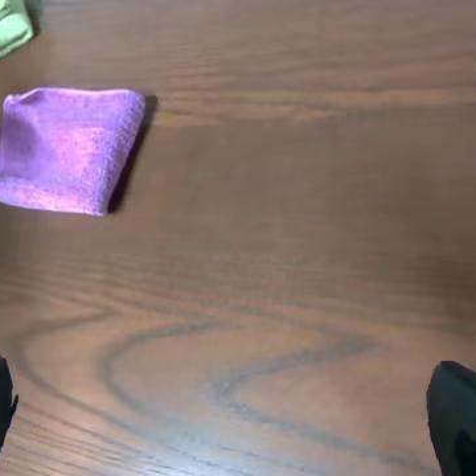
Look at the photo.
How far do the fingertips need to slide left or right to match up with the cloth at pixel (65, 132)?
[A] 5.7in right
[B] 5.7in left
B

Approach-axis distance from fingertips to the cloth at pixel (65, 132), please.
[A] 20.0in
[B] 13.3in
B

